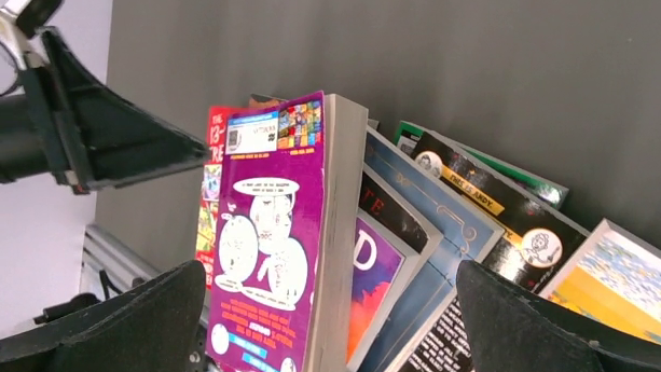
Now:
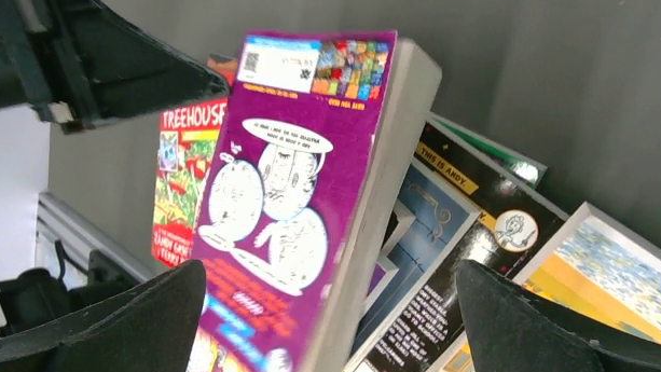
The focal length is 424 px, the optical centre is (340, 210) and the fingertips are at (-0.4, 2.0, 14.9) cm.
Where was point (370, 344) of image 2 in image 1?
[402, 358]
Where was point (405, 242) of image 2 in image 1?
[436, 259]
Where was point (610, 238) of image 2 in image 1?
[630, 251]
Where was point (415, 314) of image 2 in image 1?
[448, 329]
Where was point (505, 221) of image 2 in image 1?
[530, 239]
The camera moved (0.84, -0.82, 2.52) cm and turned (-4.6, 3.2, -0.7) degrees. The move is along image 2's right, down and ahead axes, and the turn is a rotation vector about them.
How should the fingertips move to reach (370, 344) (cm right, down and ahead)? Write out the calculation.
Same point in image 1: (402, 358)
Lens distortion: small
Without the rotation = (402, 358) rotated by (4.6, -3.2, 0.7) degrees = (375, 321)
Disparity in y = 321 - 344 = -23 px
Pixels from centre = 321 - 210 = 111 px
Depth = (focal length × move down - pixels from centre × move ahead) / disparity = (424 × (-0.82) - 111 × 2.52) / (-23) = (-347.68 - 279.72) / (-23) = -627.4 / (-23) = 27.3 cm
Right of the camera = (x - centre x) × depth / focal length = (370 - 340) × 27.3 / 424 = 1.9 cm
Down from the camera = (y - centre y) × depth / focal length = (344 - 210) × 27.3 / 424 = 8.6 cm
From the fingertips = (right, down, depth) - fingertips = (1.9, 8.6, 27.3) - (-0.4, 2.0, 14.9) = (2.3, 6.6, 12.4) cm
If I closed now, would that point be between the fingertips? no
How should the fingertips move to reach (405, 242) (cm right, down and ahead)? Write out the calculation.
Same point in image 1: (436, 259)
Lens distortion: small, but the shift is too small to rely on once the turn is undone
Depth by eye ≈ 25.1 cm
Right of the camera = (x - centre x) × depth / focal length = (405 - 340) × 25.1 / 424 = 3.8 cm
Down from the camera = (y - centre y) × depth / focal length = (242 - 210) × 25.1 / 424 = 1.9 cm
From the fingertips = (right, down, depth) - fingertips = (3.8, 1.9, 25.1) - (-0.4, 2.0, 14.9) = (4.2, -0.1, 10.2) cm
If I closed now, would that point be between the fingertips? no
